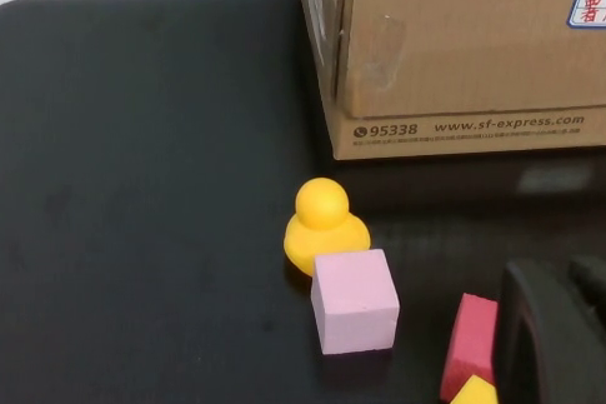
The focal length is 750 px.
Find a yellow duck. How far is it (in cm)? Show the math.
Location: (321, 228)
Endpoints: (301, 187), (331, 252)
Span in pixels = sqrt((331 - 301)^2 + (252 - 187)^2) = 72 px
True span: about 3.9 cm
Depth = focal length * true span / span in pixels = 750 * 3.9 / 72 = 40.6 cm
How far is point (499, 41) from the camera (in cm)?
41.7
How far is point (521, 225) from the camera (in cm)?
44.1
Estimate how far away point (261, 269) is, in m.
0.417
